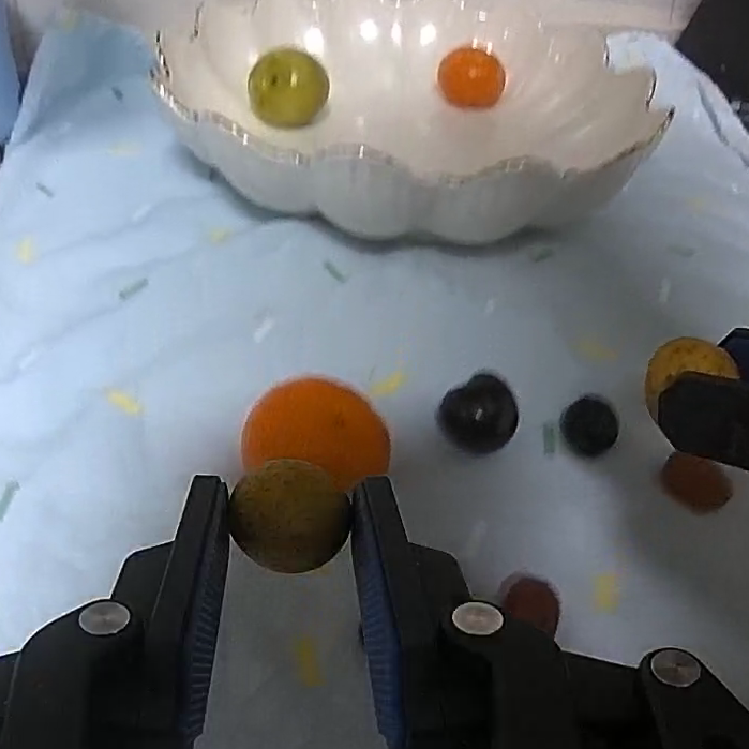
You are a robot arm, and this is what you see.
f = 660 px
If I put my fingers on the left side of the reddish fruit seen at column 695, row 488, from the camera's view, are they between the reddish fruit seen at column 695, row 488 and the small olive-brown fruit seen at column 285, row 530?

Yes.

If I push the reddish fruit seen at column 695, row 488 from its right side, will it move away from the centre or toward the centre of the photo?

Toward the centre.

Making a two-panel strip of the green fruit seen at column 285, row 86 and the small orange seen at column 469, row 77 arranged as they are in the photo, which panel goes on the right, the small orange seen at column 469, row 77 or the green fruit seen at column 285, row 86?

The small orange.

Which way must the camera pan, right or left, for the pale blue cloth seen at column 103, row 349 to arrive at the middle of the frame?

Left.

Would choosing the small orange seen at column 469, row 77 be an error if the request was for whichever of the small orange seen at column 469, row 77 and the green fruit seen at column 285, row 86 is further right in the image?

No.

